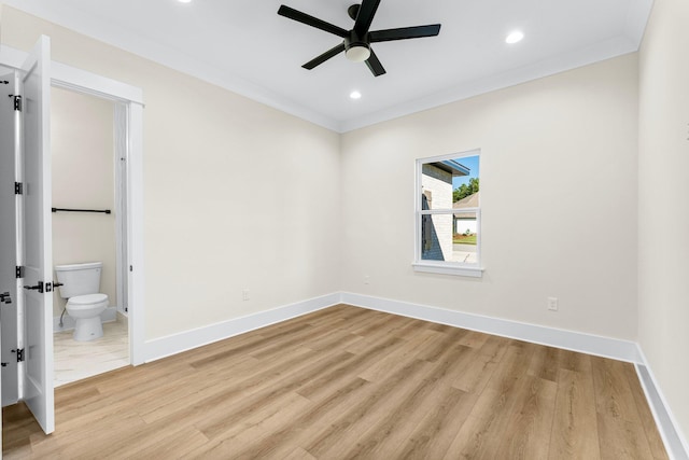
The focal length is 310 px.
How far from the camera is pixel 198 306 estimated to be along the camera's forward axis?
10.4ft

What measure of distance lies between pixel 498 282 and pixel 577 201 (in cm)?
113

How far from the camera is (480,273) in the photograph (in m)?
3.59

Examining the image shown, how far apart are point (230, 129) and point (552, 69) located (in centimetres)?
345

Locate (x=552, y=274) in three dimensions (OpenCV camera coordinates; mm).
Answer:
(2140, 453, 3145)

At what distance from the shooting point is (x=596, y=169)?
2.91 m

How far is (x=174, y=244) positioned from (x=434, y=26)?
2.92 meters

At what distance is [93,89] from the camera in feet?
8.11

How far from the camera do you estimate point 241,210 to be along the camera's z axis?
3.55 m

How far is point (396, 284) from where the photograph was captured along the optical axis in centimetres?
436

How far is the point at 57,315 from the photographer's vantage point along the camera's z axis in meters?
3.68

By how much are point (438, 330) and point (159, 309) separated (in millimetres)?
2985

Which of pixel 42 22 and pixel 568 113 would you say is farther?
pixel 568 113

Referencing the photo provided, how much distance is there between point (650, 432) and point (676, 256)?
1.05 meters

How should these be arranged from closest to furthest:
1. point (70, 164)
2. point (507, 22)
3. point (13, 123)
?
point (13, 123) → point (507, 22) → point (70, 164)

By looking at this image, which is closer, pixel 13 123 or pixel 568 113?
pixel 13 123

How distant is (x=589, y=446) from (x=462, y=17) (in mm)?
3073

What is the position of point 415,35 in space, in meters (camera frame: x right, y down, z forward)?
(0.54, -1.48, 2.32)

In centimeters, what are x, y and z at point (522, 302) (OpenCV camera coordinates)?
(193, 78, 332)

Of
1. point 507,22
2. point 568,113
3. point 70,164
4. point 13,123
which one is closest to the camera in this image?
point 13,123

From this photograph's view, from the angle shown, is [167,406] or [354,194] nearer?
[167,406]

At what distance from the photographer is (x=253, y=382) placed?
2.41 m

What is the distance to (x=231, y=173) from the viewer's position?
3.45 meters
